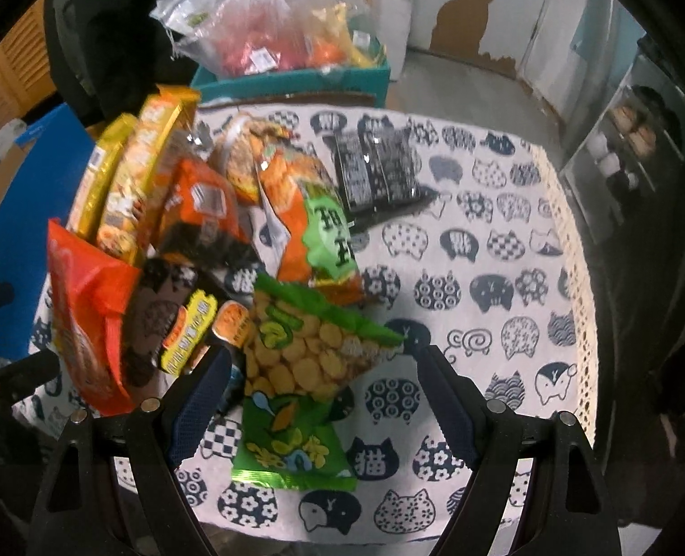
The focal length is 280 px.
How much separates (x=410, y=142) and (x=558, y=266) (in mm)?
198

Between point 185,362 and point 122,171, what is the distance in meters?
0.137

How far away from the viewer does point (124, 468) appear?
0.409ft

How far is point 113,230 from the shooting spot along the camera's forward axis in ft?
0.462

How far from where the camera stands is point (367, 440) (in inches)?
6.60

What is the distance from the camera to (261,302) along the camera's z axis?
135mm

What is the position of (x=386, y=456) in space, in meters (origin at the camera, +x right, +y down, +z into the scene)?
(0.032, 0.123, 0.162)

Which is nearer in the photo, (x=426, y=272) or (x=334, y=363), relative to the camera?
(x=334, y=363)

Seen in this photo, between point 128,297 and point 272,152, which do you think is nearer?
point 128,297

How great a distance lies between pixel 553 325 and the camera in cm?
19.5

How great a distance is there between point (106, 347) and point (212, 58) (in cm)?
45.6

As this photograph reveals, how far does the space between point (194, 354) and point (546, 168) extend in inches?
15.38

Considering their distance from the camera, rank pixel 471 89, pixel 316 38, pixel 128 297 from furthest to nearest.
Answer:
pixel 471 89 → pixel 316 38 → pixel 128 297

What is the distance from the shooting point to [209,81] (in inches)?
14.75

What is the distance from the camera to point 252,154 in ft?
0.650

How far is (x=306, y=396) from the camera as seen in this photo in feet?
0.388

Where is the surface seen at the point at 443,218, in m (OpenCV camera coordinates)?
(0.094, -0.055, 0.243)

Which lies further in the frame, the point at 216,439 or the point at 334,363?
the point at 216,439

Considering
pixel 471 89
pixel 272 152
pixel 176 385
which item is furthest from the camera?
pixel 471 89

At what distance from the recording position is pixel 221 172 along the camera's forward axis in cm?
21.7

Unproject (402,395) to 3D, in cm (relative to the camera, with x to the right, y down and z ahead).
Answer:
(4.4, 8.5, 18.5)

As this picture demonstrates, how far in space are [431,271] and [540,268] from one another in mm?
114

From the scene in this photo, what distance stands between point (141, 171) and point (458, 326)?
0.841 feet
